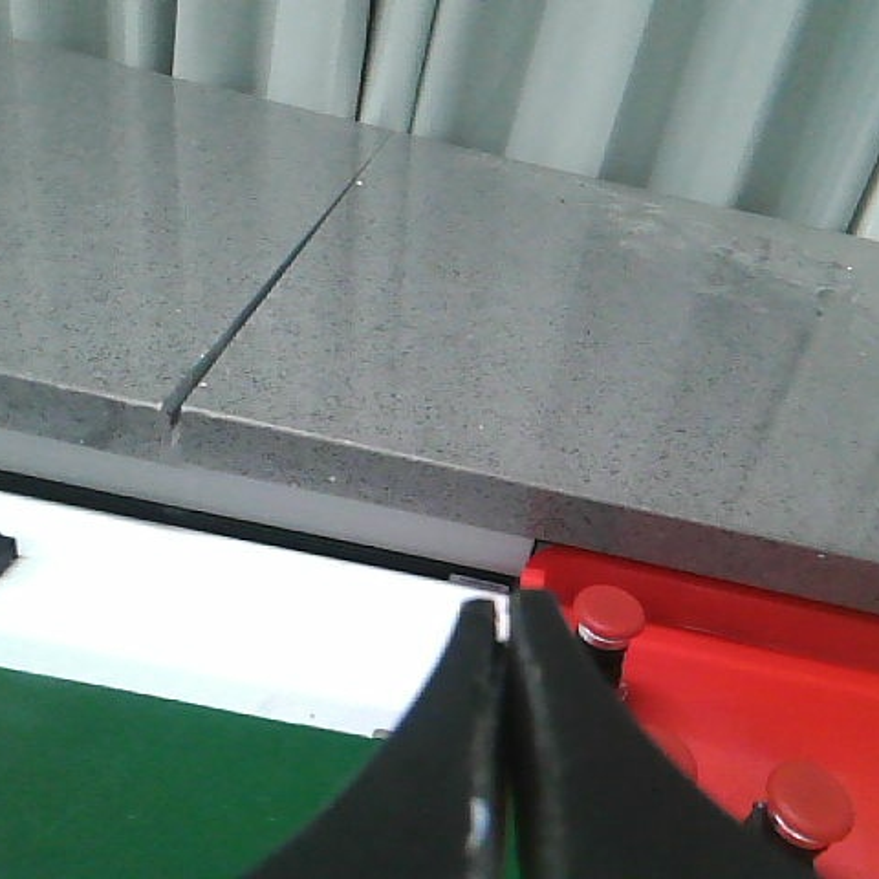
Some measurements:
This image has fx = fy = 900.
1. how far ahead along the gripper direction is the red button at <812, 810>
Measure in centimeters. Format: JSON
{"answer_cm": 21.1}
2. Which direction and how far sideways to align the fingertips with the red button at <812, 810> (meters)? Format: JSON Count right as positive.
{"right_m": 0.130}
